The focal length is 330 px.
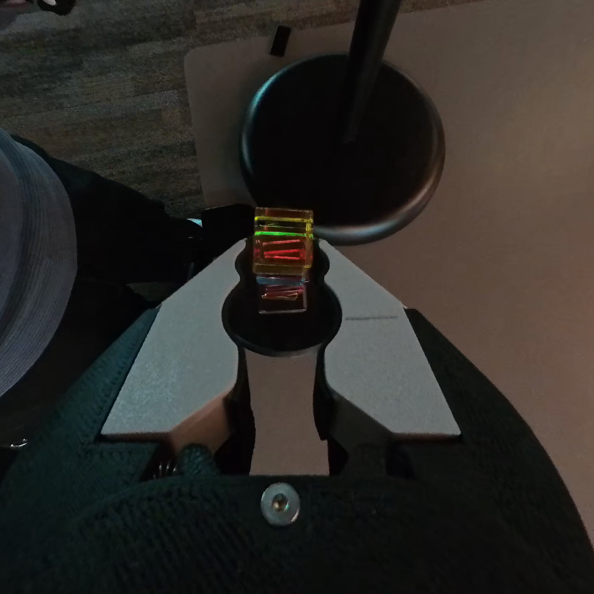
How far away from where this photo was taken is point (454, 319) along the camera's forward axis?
38.2 cm

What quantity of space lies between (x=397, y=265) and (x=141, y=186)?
1.195 meters

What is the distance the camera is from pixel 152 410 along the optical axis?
0.226 feet

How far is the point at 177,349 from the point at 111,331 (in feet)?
1.473

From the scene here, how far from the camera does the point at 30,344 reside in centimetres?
32.6

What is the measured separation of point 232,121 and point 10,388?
1.281 feet

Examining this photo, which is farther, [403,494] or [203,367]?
[203,367]

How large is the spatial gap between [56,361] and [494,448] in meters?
0.454

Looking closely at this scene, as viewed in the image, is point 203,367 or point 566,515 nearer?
point 566,515

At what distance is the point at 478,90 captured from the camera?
0.419 m

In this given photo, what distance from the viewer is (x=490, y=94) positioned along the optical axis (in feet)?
1.375

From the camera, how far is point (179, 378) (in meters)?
0.075

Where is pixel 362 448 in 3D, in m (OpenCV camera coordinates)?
(0.012, 0.027, 0.064)

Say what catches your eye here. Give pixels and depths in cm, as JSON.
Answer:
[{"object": "yellow cube", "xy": [283, 241], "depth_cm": 13.3}]

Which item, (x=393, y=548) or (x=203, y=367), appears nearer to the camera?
(x=393, y=548)

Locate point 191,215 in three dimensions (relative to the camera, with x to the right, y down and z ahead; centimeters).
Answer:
(-40.9, -31.7, 124.1)

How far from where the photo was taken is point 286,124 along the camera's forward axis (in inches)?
14.67

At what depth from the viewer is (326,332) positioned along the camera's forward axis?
11.02 inches
